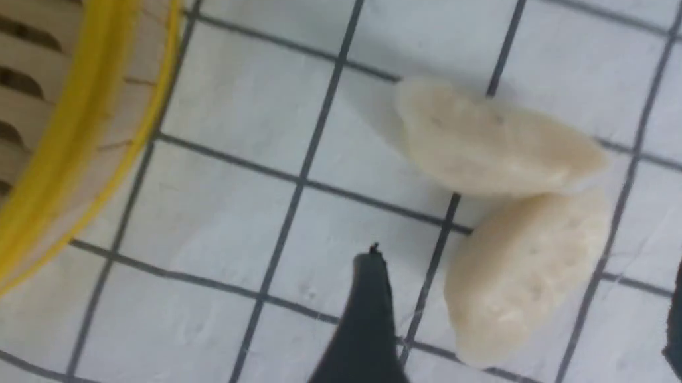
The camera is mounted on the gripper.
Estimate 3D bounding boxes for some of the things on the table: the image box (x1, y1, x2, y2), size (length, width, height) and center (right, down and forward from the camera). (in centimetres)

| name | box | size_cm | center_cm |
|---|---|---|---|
| white dumpling | [395, 78, 608, 196] | [6.5, 3.0, 2.1] | [4.5, -1.3, 18.9] |
| white dumpling | [444, 188, 611, 368] | [6.5, 3.3, 2.0] | [5.4, 2.2, 19.3] |

